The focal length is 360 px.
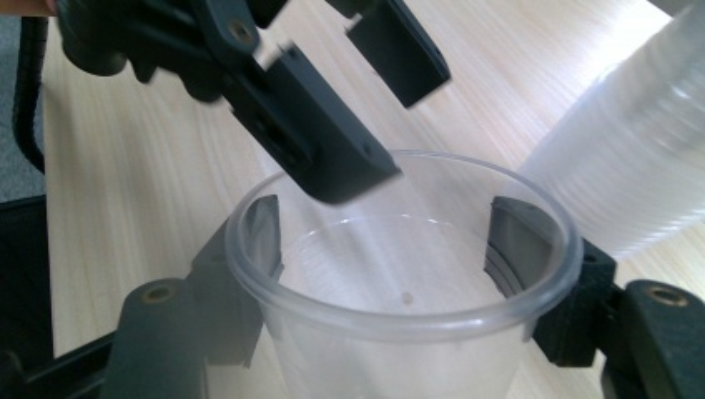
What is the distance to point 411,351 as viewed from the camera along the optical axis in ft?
0.206

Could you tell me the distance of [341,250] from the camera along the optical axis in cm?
18.4

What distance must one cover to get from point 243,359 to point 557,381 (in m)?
0.164

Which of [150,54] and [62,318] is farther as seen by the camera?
[62,318]

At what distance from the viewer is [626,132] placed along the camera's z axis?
5.38 inches

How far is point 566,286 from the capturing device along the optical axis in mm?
68

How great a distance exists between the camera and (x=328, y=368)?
0.070 m

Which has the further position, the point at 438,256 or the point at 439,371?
the point at 438,256

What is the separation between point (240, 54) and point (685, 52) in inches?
5.63

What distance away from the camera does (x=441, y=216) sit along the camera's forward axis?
0.157 meters

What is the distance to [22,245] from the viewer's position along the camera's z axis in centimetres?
28.4

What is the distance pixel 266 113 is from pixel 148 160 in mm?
159

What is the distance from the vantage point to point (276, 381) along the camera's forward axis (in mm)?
155

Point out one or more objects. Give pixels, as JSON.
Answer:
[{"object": "single clear plastic cup", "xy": [399, 333]}]

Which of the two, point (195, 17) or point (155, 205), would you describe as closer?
point (195, 17)

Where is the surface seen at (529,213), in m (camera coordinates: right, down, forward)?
(0.048, 0.004, 0.096)

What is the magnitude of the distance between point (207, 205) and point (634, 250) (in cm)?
21.6

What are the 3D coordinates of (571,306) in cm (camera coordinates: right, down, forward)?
(4.5, 2.2, 7.3)
